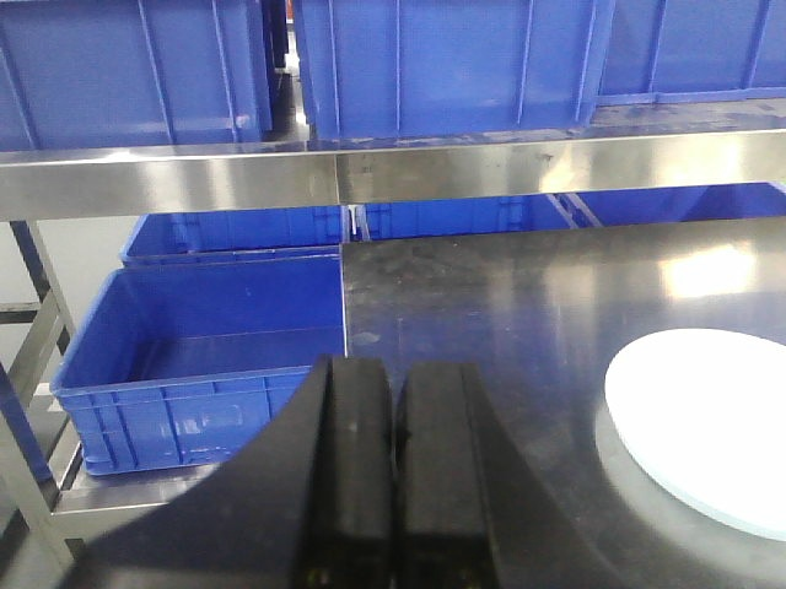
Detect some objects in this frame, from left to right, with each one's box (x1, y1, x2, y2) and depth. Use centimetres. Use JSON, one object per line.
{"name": "blue plastic crate", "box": [0, 0, 280, 151], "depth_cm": 58.6}
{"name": "metal shelf rack", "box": [0, 99, 786, 567], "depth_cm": 62.1}
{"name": "blue plastic crate", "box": [52, 255, 344, 475], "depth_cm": 114.5}
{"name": "blue plastic crate", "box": [120, 206, 348, 266], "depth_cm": 146.4}
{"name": "blue plastic crate", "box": [294, 0, 614, 139], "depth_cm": 62.3}
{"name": "blue plastic crate", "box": [365, 195, 569, 241], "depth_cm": 131.5}
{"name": "blue plastic crate", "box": [601, 0, 786, 104], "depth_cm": 74.6}
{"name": "white plate", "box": [605, 329, 786, 541], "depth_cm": 43.1}

